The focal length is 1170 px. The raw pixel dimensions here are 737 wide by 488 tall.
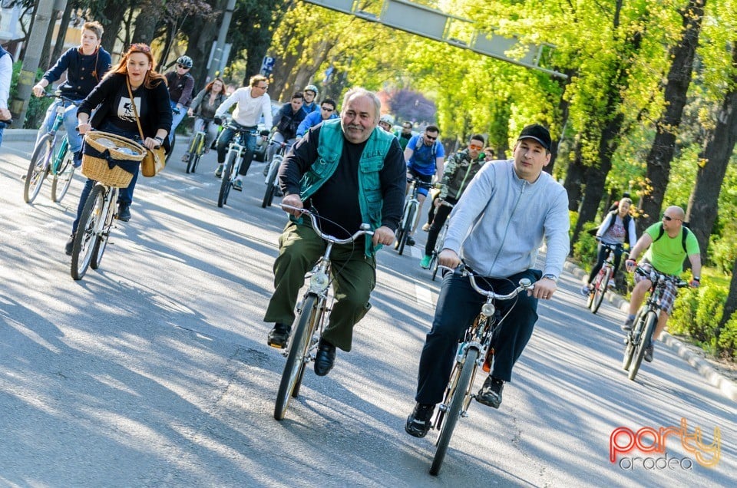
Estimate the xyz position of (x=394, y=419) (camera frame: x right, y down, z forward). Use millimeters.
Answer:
(162, 1073, 7133)

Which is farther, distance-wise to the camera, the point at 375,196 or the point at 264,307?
the point at 264,307

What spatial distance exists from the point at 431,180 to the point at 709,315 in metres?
4.84

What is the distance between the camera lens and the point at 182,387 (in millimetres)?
6527

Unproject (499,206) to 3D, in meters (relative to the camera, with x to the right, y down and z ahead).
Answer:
(0.72, -0.20, 6.39)

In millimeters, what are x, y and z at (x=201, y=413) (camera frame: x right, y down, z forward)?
(-873, 885, 6102)

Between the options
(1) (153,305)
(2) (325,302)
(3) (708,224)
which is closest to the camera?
(2) (325,302)

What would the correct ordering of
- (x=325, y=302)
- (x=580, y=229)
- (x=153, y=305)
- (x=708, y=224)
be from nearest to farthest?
(x=325, y=302), (x=153, y=305), (x=708, y=224), (x=580, y=229)

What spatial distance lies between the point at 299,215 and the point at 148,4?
23.4 metres

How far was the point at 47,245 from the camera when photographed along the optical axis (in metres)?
9.97

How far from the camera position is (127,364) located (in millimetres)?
6758

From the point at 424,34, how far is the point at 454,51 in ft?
23.0

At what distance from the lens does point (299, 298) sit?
10.4 metres

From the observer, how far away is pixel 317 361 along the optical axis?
6.64m

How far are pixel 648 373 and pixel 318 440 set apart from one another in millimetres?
7907

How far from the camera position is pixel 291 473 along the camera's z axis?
546 cm

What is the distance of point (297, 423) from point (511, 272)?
144 centimetres

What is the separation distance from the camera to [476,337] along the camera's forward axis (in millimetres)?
6391

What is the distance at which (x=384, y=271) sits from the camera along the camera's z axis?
15.3 meters

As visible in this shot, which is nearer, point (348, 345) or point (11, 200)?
point (348, 345)

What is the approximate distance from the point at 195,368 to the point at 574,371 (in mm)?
5341

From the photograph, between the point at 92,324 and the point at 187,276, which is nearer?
the point at 92,324

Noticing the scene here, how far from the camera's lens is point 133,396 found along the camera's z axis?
6098mm
